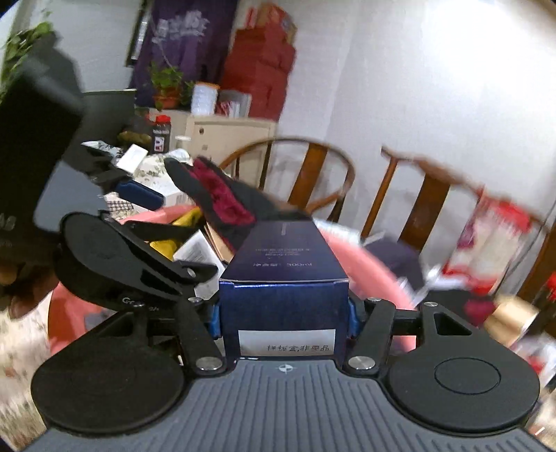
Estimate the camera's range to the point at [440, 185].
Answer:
It's about 0.813 m away.
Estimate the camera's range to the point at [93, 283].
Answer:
It's about 0.089 m away.
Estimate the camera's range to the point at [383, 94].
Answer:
It's about 1.162 m away.
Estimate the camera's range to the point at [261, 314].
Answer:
It's about 0.098 m away.
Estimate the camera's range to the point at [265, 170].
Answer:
It's about 1.483 m away.
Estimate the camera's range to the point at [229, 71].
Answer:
It's about 1.290 m away.
